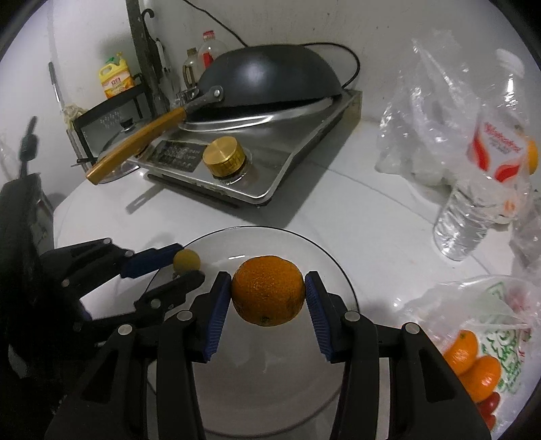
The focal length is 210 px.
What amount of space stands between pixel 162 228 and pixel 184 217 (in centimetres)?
3.4

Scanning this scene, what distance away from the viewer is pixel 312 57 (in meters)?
0.28

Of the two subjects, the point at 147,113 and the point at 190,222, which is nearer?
the point at 190,222

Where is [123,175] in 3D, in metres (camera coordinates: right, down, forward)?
(-0.353, -0.113, 0.412)

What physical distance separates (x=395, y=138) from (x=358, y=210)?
0.401ft

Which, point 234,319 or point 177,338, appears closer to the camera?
point 177,338

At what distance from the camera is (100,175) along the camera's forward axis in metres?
0.21

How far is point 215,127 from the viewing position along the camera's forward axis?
0.847 ft

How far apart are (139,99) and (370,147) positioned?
1057 millimetres

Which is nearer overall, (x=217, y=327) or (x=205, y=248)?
(x=217, y=327)

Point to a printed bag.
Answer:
(500, 325)

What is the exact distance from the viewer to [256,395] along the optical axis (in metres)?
0.11

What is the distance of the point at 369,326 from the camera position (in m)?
0.07

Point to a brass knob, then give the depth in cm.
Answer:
(223, 158), 17.8 cm

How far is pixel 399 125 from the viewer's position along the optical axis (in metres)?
0.22

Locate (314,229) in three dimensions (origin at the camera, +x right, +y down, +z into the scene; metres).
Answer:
(0.052, 0.009, 0.224)

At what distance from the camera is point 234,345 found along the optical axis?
143 mm

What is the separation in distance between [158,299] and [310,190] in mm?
221

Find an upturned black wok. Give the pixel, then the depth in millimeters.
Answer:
(266, 78), 262 millimeters

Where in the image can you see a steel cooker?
(270, 162)

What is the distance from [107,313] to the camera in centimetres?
17.1
